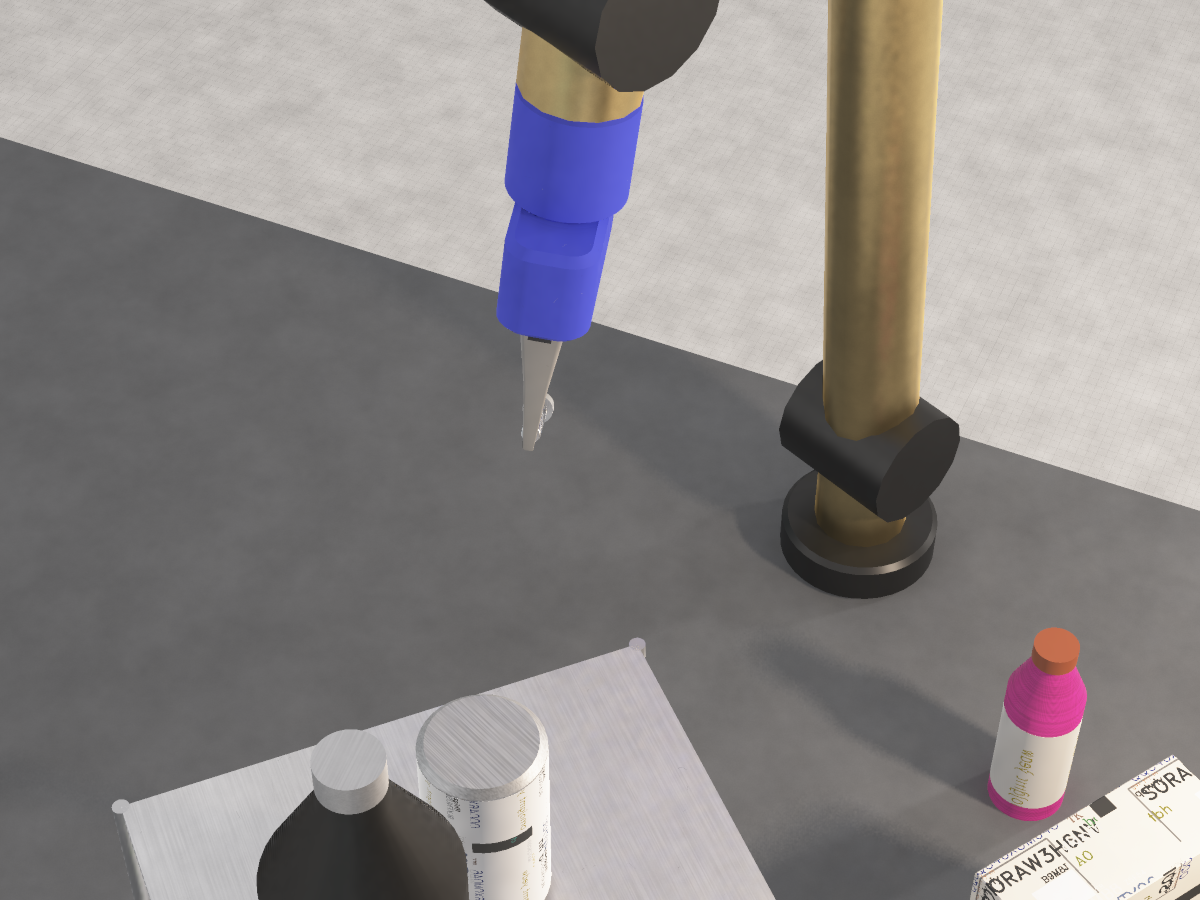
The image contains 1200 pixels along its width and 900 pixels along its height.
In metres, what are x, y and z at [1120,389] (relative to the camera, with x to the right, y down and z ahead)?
(0.687, -0.080, 3.148)

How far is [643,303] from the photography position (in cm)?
326.4

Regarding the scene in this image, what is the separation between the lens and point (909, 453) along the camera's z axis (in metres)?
1.705

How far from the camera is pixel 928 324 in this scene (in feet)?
10.617

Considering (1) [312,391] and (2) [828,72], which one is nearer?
(2) [828,72]

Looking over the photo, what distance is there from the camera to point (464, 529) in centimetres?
185.2

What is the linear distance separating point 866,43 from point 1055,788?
540 mm

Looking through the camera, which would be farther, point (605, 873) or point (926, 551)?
point (926, 551)

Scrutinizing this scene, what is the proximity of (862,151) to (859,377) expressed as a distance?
20.9 centimetres

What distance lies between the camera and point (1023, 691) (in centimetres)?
158.4

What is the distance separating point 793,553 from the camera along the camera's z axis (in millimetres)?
1806

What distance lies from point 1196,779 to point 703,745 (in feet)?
1.267

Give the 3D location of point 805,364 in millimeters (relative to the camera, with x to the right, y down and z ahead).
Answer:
(274, -114, 3180)

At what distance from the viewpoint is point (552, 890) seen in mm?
1266

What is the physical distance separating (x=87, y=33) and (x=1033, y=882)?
2.683 metres

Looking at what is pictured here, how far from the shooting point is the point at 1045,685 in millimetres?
1572

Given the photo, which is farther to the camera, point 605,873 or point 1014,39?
point 1014,39
